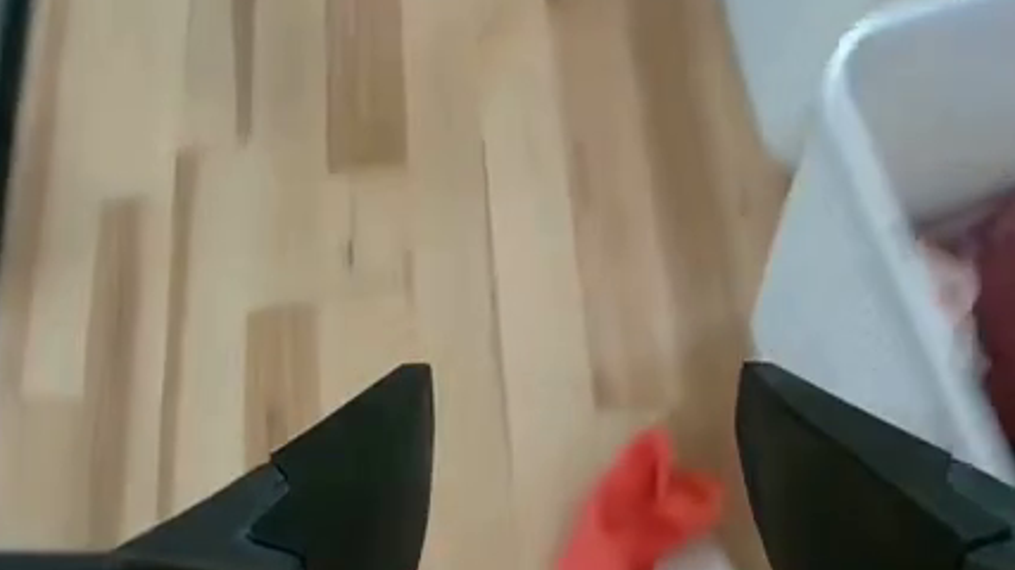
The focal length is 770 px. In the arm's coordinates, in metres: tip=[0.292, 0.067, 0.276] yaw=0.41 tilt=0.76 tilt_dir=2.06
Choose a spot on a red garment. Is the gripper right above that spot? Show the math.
Red garment: pixel (638, 552)
Spot straight below the gripper: (574, 527)
Error right in the picture ≈ 0.027 m
Error up in the picture ≈ -0.011 m
Picture right, in the arm's axes = (cos(yaw), sin(yaw)) = (cos(0.41), sin(0.41)) = (0.917, 0.399)
Picture up, in the arm's axes = (-sin(yaw), cos(yaw)) = (-0.399, 0.917)
Move = error right * picture right + error up * picture up = 0.027 * (0.917, 0.399) + (-0.011) * (-0.399, 0.917) = (0.029, 0.001) m
New position = tip + move = (0.292, 0.067) + (0.029, 0.001) = (0.321, 0.068) m
Length of the move = sqrt(0.029^2 + 0.001^2) = 0.029 m
Lined up (within 0.02 m)? 0.029 >= 0.02, so no
